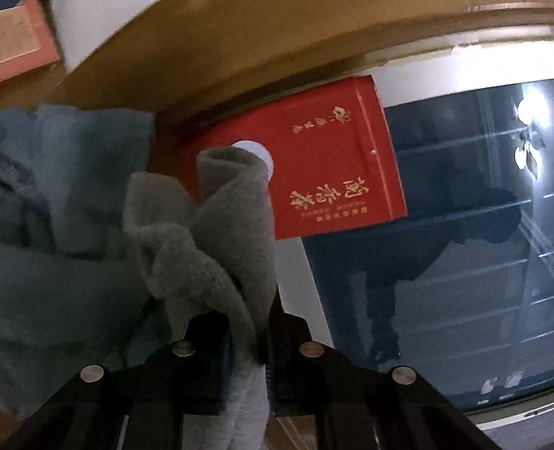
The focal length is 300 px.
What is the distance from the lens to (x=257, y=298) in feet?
0.339

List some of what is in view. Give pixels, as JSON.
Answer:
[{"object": "red box", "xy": [329, 163]}, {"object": "window", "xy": [519, 226]}]

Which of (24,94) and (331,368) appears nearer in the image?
(331,368)

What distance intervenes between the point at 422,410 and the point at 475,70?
0.292 m

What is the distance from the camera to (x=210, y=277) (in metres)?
0.096

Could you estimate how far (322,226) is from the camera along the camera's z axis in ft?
0.841

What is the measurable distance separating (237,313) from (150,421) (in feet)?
0.162

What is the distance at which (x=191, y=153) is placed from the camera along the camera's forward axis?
24.3cm

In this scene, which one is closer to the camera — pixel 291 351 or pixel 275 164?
pixel 291 351

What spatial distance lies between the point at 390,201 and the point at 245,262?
0.538ft

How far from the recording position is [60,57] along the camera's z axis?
0.683ft

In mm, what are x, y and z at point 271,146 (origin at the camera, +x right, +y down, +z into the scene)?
(-4, -61, 228)

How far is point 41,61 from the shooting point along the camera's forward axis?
18.4cm

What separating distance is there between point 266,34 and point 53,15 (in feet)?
0.821

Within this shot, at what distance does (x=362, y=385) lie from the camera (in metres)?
0.067

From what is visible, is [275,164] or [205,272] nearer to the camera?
[205,272]

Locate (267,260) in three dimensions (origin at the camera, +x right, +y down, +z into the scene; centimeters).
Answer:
(-0.3, 1.3, 10.8)

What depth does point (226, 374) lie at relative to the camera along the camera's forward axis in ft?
0.260
